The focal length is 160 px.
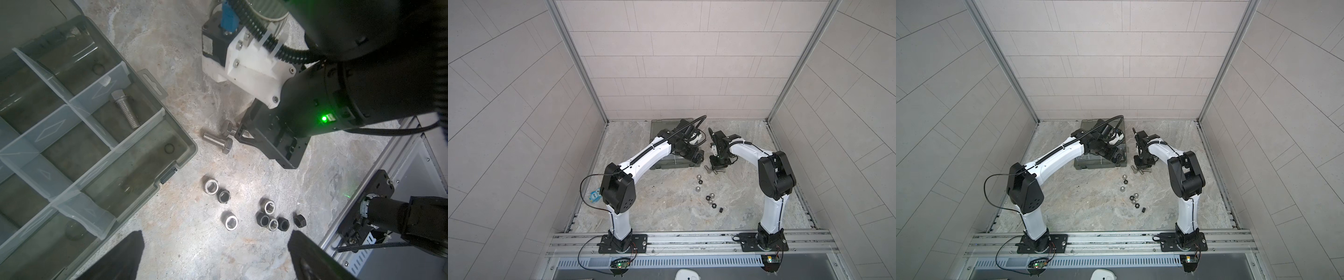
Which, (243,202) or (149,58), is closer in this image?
(149,58)

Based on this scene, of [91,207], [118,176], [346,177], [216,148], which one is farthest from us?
[346,177]

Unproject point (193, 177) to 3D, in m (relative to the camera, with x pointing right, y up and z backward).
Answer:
(-0.039, -0.045, -0.260)

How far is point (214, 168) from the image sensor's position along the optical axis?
0.891 feet

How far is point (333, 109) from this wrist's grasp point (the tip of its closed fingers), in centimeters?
13.0

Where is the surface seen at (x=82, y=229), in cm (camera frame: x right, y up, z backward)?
(-18.1, -10.2, -21.1)

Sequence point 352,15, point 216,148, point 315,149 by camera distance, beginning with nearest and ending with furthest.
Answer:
point 352,15, point 216,148, point 315,149

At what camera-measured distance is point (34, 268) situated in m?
0.19

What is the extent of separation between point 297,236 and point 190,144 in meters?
0.18

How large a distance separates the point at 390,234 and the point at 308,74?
0.53 meters

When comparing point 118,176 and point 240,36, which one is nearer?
point 240,36

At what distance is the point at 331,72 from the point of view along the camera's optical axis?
12.2 centimetres

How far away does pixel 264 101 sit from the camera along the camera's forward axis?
149 mm

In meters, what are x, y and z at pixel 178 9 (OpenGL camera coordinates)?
(-0.062, 0.213, -0.258)

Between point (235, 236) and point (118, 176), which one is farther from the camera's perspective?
point (235, 236)

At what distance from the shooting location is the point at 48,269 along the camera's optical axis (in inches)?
7.79

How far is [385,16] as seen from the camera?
82 millimetres

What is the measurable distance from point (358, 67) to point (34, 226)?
33.0 cm

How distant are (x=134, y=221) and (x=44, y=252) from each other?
106mm

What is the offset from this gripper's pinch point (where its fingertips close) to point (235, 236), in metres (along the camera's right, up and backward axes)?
(0.035, -0.097, -0.187)

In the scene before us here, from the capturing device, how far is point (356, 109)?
11.9cm

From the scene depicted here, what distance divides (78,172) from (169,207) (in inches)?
5.08

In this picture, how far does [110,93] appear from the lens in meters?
0.21

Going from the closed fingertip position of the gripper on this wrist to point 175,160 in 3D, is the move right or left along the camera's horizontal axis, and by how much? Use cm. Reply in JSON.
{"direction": "left", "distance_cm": 6.4}

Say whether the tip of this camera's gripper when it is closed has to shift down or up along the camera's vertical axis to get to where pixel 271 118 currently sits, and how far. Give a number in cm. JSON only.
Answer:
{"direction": "up", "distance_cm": 8.0}

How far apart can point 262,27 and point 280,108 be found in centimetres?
7.2

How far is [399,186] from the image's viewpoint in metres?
0.42
